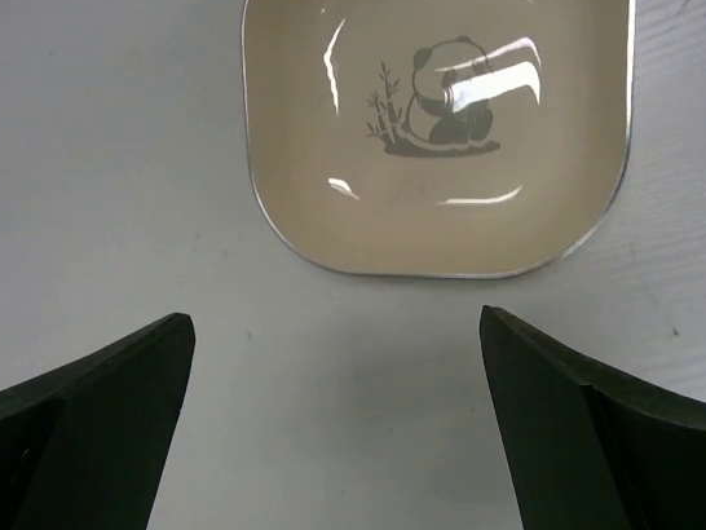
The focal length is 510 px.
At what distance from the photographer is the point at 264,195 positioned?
8.39 inches

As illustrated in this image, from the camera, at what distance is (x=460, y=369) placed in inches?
9.13

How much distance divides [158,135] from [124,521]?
0.21 metres

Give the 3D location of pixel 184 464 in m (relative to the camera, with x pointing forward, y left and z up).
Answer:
(0.294, 0.097, -0.115)

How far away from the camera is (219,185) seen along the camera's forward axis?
259 millimetres

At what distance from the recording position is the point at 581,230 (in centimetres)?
20.4

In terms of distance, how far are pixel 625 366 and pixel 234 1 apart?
240mm

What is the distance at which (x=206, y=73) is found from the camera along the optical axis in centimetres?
25.2

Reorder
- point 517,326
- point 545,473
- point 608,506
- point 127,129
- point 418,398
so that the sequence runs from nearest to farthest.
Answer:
1. point 608,506
2. point 545,473
3. point 517,326
4. point 418,398
5. point 127,129

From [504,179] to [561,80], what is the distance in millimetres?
43

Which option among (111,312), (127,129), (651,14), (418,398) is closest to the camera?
(651,14)

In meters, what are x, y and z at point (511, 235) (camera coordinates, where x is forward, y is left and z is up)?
(0.215, -0.067, 0.012)

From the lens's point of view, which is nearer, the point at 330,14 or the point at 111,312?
the point at 330,14

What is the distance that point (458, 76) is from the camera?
0.694 ft

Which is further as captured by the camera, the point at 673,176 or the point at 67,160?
the point at 67,160

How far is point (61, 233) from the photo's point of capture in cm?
30.0

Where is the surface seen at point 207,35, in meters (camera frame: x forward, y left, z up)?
(0.248, 0.072, 0.113)

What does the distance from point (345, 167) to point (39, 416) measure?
0.17 meters

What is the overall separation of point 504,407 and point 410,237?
4.28 inches

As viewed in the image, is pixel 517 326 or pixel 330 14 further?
pixel 330 14

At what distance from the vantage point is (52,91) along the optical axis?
0.29 metres

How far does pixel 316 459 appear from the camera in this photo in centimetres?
26.5

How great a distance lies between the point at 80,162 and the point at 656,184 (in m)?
0.29
